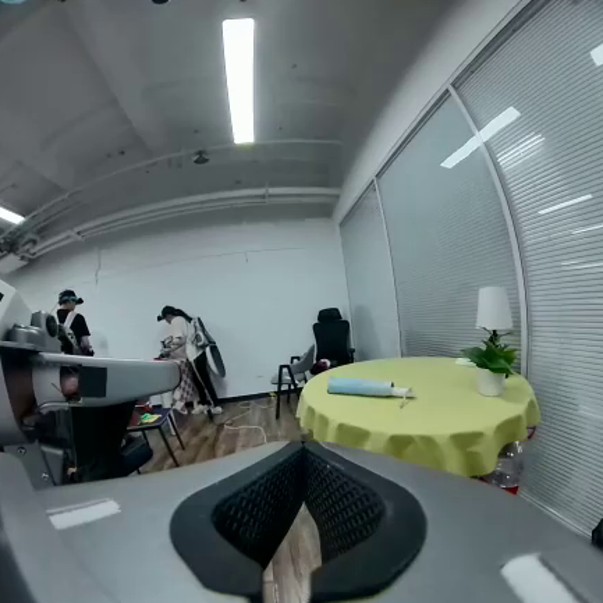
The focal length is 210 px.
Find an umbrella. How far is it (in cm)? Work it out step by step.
Pixel: (366, 387)
Opposite edges: (327, 385), (410, 391)
Apparent size = √((410 − 327)² + (391 − 385)²) = 83 px
Physical size ≈ 31.8 cm
Depth = focal length × physical size ÷ apparent size = 210 × 31.8 ÷ 83 = 80.5 cm
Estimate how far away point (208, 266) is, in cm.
282.9
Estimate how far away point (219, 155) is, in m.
2.17
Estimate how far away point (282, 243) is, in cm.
297.2
